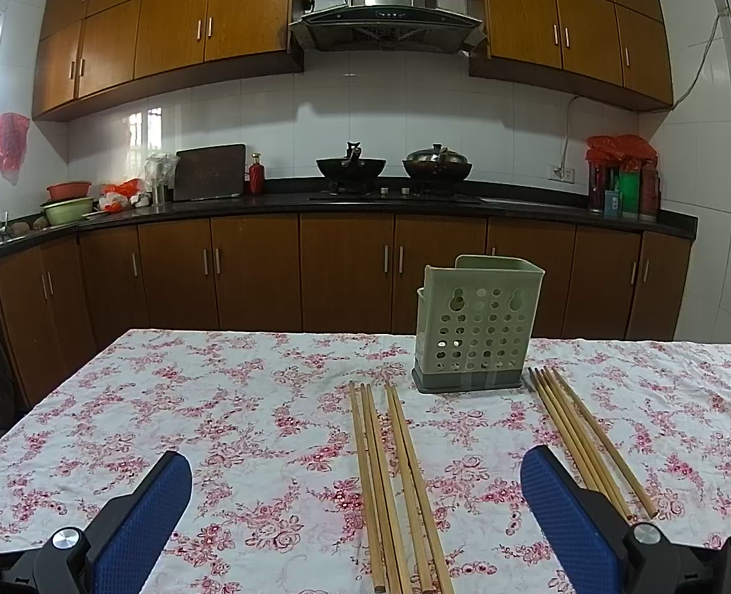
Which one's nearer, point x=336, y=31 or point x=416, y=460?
Point x=416, y=460.
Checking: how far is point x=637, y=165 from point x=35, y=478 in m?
2.51m.
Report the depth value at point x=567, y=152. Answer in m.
1.98m.
